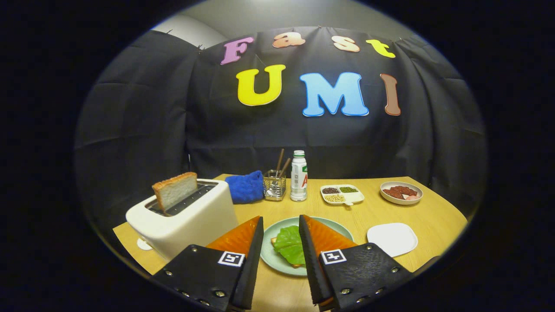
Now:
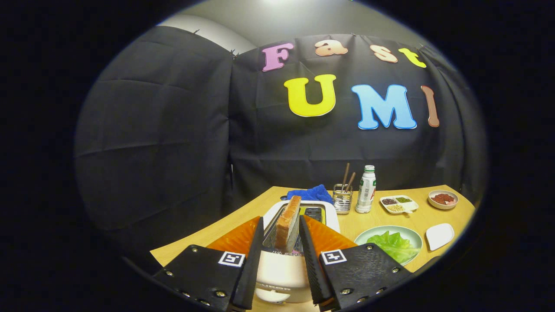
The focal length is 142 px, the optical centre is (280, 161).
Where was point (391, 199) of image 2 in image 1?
[334, 188]
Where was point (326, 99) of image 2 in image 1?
[272, 88]
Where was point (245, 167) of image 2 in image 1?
[198, 156]
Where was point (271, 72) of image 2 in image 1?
[228, 65]
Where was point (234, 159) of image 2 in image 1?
[190, 149]
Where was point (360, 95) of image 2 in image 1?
[308, 83]
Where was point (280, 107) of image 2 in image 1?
[230, 97]
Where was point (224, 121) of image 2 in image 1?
[182, 113]
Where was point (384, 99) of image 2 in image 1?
[333, 86]
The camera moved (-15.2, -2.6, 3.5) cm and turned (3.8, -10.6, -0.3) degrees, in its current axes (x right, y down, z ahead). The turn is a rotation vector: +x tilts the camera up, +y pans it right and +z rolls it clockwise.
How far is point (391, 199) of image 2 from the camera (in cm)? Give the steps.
In image 1: (334, 188)
Lens distortion: too large to triangulate
Estimated depth: about 45.3 cm
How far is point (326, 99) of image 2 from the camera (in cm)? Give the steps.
In image 1: (272, 88)
Lens distortion: too large to triangulate
Estimated depth: about 64.8 cm
